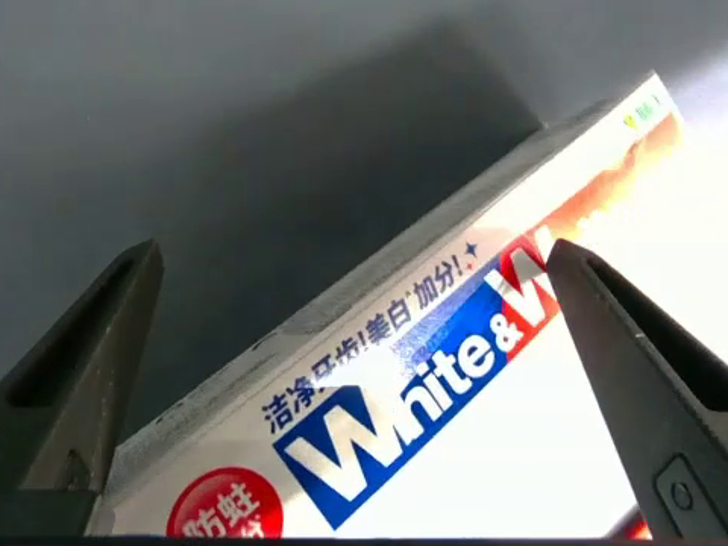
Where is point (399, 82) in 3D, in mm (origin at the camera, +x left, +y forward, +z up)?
(-12, 174, 66)

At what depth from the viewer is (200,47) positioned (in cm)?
14.9

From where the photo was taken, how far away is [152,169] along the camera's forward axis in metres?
0.14

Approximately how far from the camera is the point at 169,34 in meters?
0.14

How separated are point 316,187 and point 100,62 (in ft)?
0.24

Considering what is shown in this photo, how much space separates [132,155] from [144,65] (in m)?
0.03

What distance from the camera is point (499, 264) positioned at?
127 millimetres

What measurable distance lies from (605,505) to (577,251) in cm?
8.5

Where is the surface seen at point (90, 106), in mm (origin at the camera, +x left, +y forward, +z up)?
(78, 134, 47)

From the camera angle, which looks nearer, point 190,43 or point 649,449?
point 649,449

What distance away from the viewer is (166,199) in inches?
5.40

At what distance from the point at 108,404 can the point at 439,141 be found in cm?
13.5

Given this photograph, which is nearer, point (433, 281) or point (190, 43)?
point (433, 281)

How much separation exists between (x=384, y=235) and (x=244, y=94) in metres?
0.06

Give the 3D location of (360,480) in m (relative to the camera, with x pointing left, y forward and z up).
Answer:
(0.001, 0.111, -0.047)

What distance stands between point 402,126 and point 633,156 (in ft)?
0.23

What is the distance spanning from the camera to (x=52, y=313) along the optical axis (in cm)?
12.2

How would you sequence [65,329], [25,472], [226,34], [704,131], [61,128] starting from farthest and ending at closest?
1. [704,131]
2. [226,34]
3. [61,128]
4. [65,329]
5. [25,472]

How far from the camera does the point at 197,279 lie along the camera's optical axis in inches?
5.36

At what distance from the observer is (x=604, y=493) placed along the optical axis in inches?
6.01

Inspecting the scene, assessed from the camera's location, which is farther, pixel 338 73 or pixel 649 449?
pixel 338 73

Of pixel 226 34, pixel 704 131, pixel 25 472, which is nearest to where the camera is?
pixel 25 472

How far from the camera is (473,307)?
124mm
